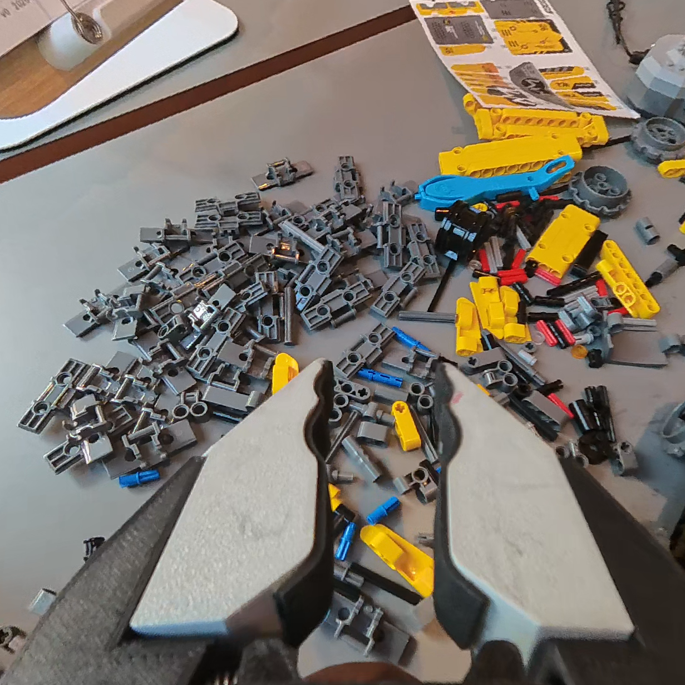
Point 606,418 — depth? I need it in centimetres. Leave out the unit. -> 20.7
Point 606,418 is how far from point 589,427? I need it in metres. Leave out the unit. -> 0.013
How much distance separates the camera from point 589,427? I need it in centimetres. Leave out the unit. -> 20.2
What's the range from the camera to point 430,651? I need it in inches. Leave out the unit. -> 6.2
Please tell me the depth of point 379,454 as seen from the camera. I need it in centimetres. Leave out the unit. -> 20.4
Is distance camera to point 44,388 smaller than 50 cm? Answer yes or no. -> Yes
